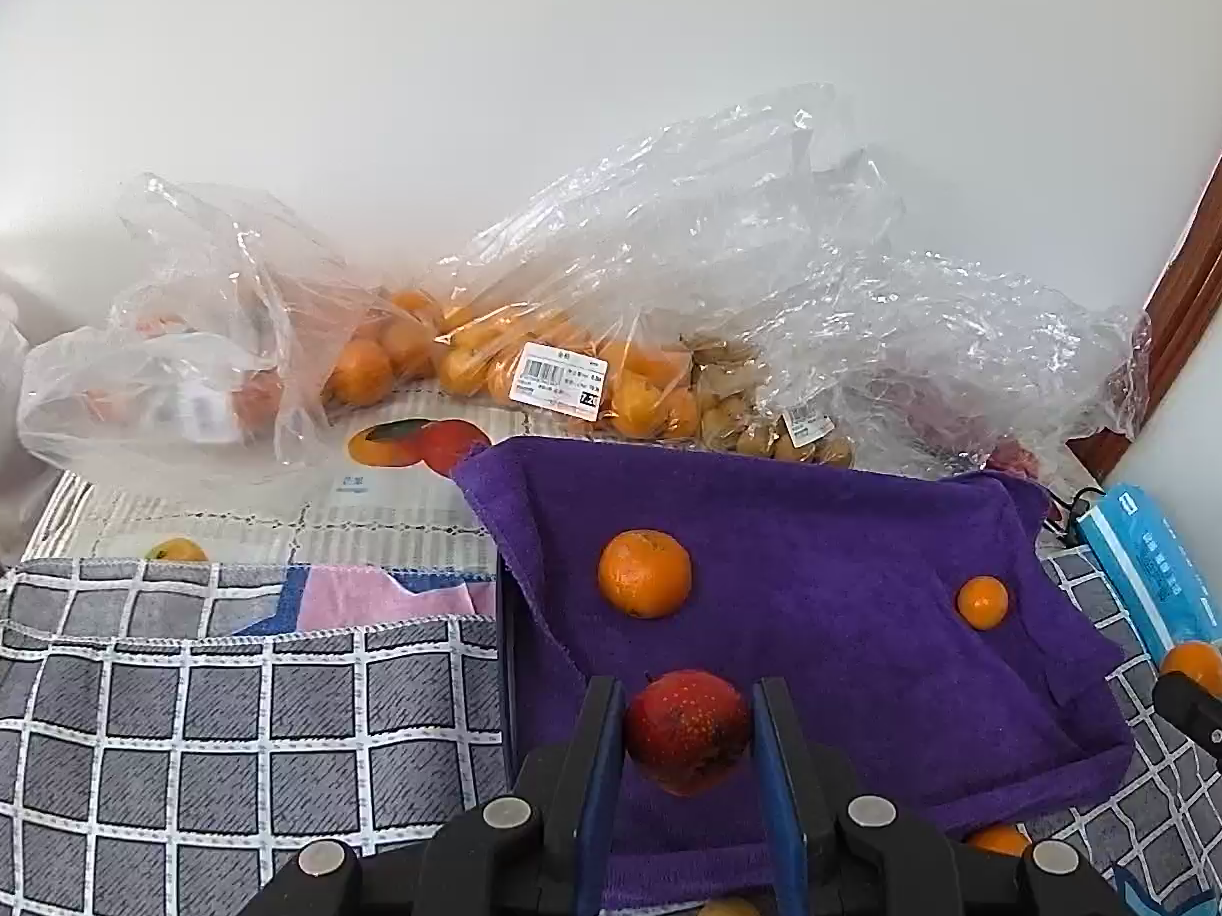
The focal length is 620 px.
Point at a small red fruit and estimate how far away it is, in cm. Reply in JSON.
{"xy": [687, 727], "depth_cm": 10.8}
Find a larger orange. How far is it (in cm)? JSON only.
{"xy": [643, 569], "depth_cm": 26.4}
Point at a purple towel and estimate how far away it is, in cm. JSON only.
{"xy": [826, 573], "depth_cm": 33.6}
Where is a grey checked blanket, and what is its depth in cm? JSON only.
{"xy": [187, 777], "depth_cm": 16.5}
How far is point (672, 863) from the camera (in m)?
0.177
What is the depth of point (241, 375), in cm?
19.6
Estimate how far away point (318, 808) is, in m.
0.180
